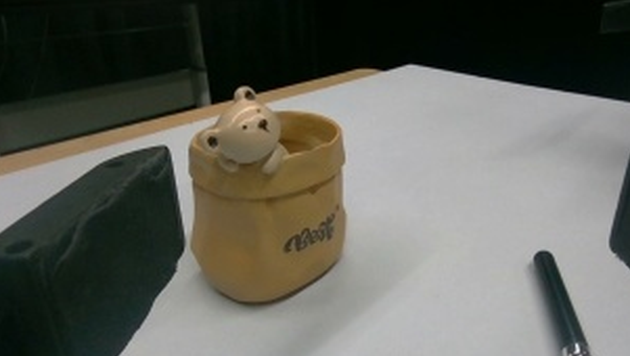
**Question:** Does the surface at (271, 199) lie beyond 10 cm of the camera?
**Answer:** Yep

**Question:** what is distance of the surface at (622, 103) to the camera
(Unit: cm) Tell me briefly.
**Answer:** Close to 52.1 cm.

**Question:** Estimate the camera's range to the surface at (197, 187). (Unit: cm) Tell me briefly.
**Answer:** 22.7 cm.

**Question:** please estimate depth for the surface at (107, 95)
(Unit: cm) Tell me briefly.
**Answer:** Roughly 174.4 cm from the viewpoint.

**Question:** How far away from the viewer does the surface at (32, 153) sit (cm)? Tell me briefly.
**Answer:** Estimated at 47.5 cm.

